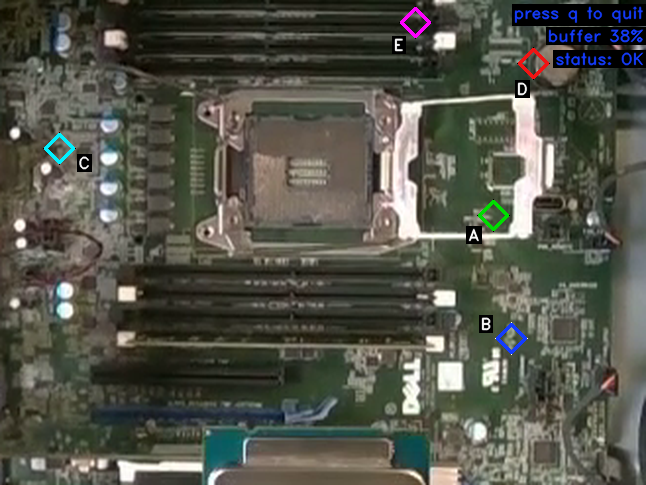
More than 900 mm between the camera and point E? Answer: no
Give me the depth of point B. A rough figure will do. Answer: about 373 mm
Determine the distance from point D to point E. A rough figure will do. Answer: about 58 mm
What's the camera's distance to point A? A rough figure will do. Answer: about 372 mm
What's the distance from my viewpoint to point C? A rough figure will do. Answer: about 359 mm
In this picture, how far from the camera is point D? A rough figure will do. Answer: about 372 mm
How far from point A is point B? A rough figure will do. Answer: about 59 mm
